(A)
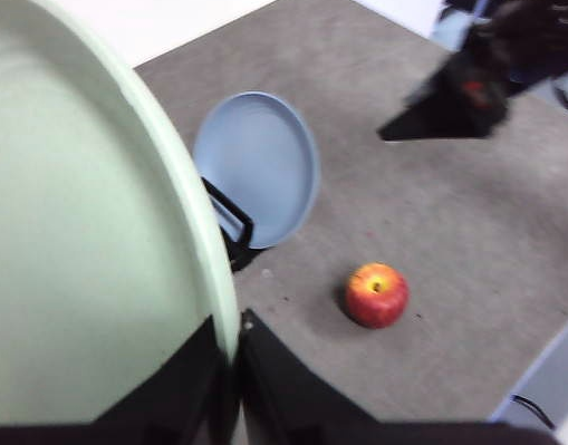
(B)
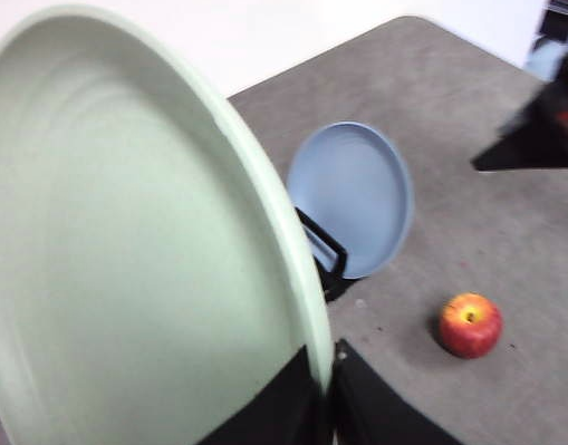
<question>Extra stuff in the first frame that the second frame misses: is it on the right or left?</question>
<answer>Right</answer>
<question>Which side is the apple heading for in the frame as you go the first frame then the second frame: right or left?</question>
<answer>Right</answer>
